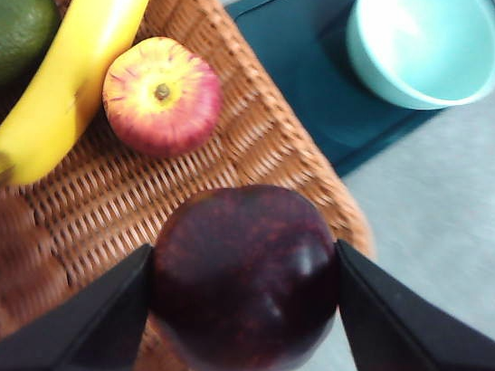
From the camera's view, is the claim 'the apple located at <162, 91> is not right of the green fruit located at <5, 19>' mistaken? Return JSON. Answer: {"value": "yes"}
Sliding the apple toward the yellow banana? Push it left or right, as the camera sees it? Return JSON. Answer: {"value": "left"}
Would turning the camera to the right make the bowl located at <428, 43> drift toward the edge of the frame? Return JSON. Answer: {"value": "no"}
